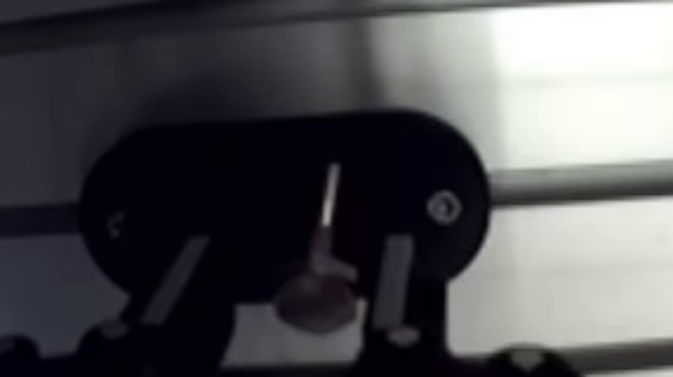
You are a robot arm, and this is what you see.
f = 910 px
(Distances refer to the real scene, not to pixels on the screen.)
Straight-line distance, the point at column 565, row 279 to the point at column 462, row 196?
38 millimeters
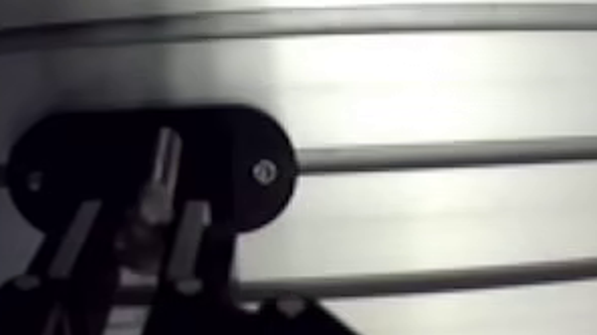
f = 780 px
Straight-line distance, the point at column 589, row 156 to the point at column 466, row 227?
56 millimeters
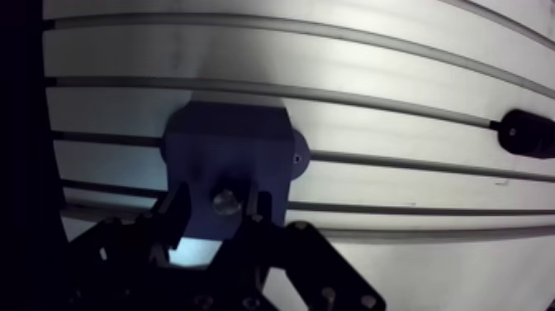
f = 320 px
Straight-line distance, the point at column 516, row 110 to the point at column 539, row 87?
50 millimeters
